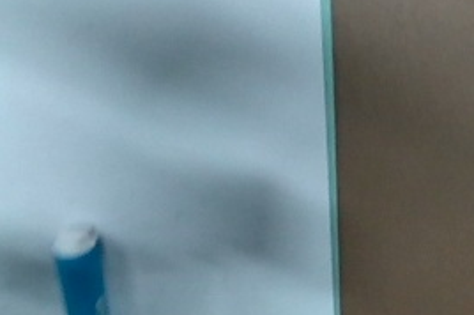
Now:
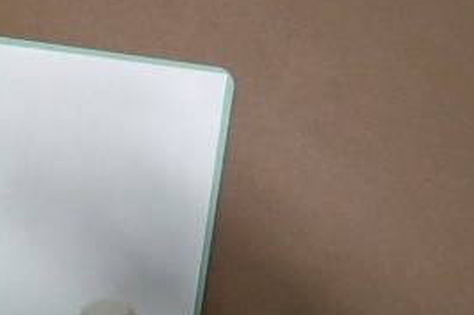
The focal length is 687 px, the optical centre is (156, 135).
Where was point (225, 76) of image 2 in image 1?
out of view
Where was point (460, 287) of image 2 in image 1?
out of view
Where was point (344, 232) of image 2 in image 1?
out of view
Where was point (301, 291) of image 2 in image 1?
out of view
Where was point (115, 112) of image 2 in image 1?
out of view
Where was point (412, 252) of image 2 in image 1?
out of view
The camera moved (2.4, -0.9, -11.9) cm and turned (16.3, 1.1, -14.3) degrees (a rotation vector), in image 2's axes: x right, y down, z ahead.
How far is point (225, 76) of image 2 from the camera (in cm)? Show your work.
In image 1: out of view, so can't triangulate
Estimated depth ≈ 34.1 cm
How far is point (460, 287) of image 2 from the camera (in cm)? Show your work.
In image 1: out of view, so can't triangulate
Estimated depth ≈ 33.0 cm
